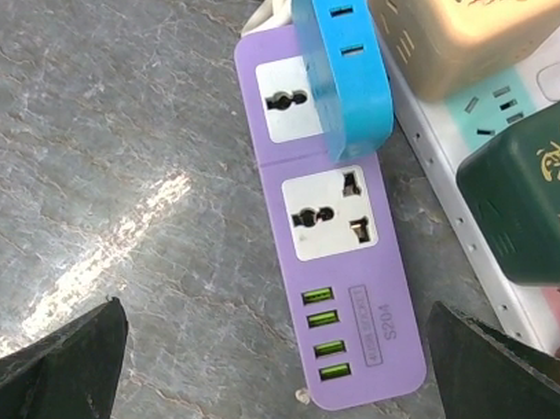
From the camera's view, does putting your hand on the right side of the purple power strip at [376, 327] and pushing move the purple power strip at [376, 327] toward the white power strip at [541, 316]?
No.

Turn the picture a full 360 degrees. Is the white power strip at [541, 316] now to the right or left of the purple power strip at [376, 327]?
Right.

